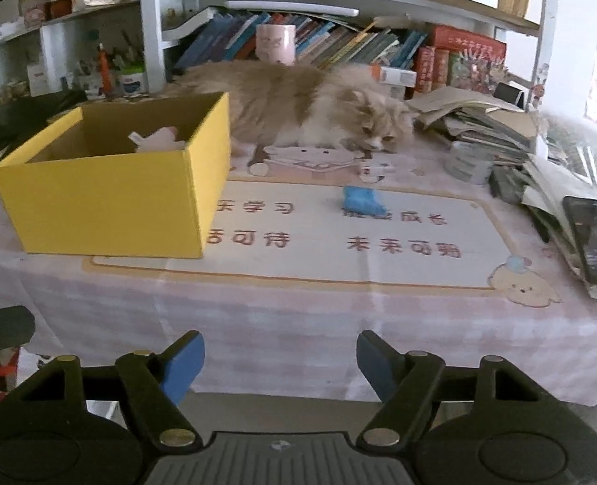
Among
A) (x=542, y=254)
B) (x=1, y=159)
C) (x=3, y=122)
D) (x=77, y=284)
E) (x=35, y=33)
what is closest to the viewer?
(x=77, y=284)

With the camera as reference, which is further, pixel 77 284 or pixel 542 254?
pixel 542 254

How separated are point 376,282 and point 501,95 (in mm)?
680

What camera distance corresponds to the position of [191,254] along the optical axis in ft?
1.105

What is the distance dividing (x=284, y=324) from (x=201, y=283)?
8.7 centimetres

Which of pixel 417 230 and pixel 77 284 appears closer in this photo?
pixel 77 284

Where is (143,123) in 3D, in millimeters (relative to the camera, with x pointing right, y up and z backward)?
(-221, 174, -446)

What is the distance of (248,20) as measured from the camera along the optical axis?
71.6cm

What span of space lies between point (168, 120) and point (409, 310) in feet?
1.295

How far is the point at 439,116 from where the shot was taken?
0.613 m

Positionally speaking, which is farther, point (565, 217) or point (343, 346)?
point (565, 217)

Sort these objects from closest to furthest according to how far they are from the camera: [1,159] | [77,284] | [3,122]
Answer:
[77,284] → [1,159] → [3,122]

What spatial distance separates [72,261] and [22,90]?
1.064 m

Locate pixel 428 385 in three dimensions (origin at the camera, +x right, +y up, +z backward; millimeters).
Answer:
(32, -34, -75)

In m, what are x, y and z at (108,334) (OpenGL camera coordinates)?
(-0.219, -0.106, -0.350)

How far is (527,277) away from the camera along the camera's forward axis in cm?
34.7

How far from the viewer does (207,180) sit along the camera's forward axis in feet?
1.168

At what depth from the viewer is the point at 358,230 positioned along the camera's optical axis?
1.302 feet

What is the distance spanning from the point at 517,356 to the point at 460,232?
0.172m

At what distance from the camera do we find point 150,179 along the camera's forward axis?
0.922 ft

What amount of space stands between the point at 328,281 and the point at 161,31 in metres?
0.755

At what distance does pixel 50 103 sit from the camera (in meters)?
0.726

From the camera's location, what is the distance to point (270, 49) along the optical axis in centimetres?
69.1
